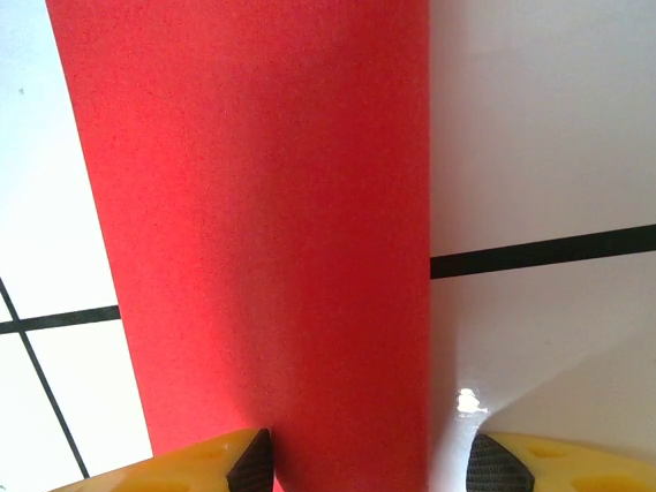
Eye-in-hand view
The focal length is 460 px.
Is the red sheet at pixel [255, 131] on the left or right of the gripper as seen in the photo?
left

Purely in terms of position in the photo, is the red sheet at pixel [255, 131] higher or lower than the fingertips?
higher

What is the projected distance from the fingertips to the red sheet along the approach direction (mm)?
20

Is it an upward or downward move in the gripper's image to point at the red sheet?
up

